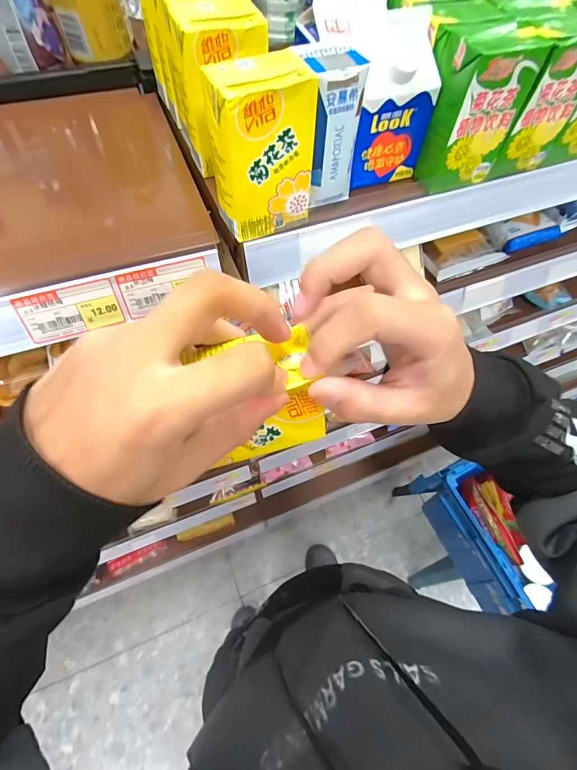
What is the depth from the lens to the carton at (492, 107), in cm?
31.4
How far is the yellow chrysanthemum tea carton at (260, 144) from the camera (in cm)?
27.1
